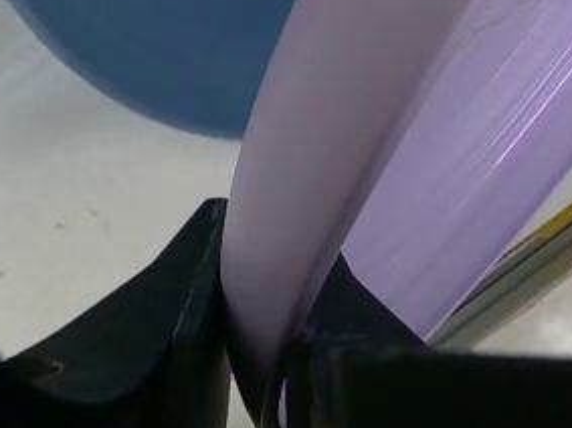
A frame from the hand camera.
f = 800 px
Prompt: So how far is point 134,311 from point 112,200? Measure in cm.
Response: Just about 17.5 centimeters.

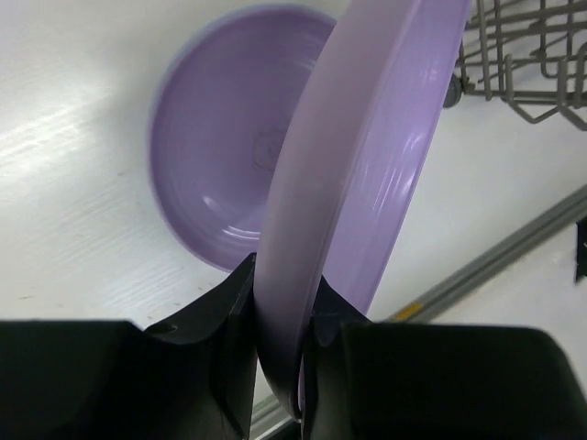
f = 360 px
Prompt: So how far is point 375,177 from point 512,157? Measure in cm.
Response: Just about 30.8 centimeters.

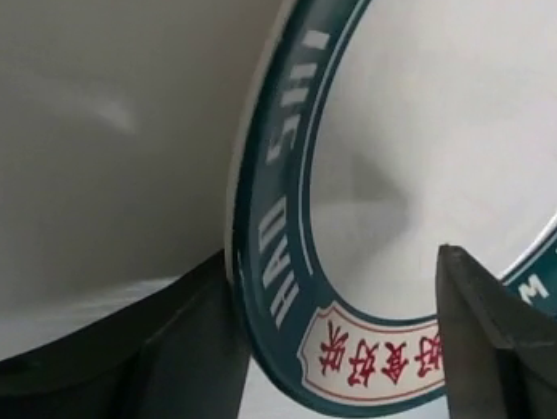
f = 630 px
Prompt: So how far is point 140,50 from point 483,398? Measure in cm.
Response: Just about 7.7 centimeters.

